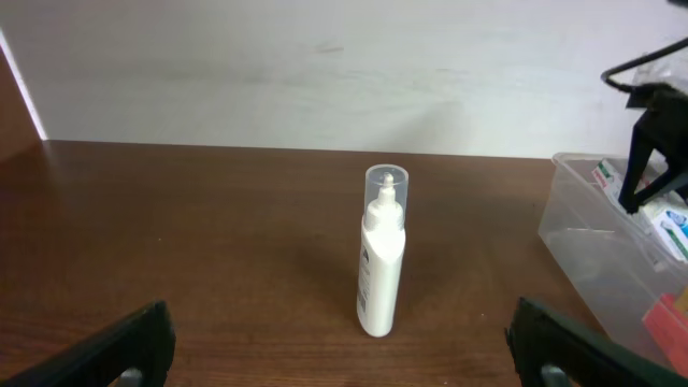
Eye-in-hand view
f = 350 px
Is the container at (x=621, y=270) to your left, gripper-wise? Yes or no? No.
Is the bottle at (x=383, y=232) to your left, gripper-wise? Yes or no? No.
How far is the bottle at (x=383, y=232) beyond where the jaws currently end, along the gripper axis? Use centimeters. 14 centimeters in the pointing direction.
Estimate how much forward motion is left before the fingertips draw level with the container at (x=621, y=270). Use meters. Approx. 0.16 meters.
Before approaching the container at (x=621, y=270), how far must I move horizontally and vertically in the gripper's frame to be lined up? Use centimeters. Shift 23 centimeters to the right and 11 centimeters down.
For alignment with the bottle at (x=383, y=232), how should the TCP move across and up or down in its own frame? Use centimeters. To line the gripper up with the bottle at (x=383, y=232) in its own frame, it should move 3 centimeters to the right and 6 centimeters down.
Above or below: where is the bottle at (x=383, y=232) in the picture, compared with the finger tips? In the picture, the bottle at (x=383, y=232) is above the finger tips.
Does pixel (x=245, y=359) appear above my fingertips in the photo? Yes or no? No.
